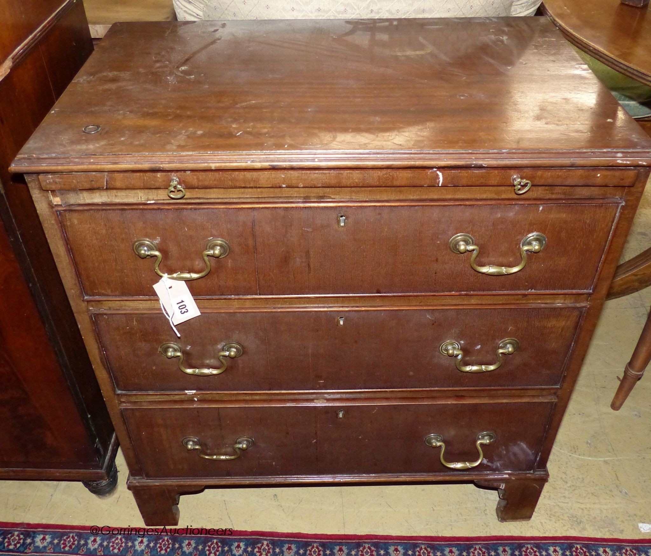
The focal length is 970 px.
The object referred to as the bottom drawer located at x=334, y=437 is roughly 0.6m long.
At its longest, the drawer front located at x=341, y=249 measures roughly 0.7m.
A ruler laid along the middle drawer located at x=340, y=349 would read about 0.6m.
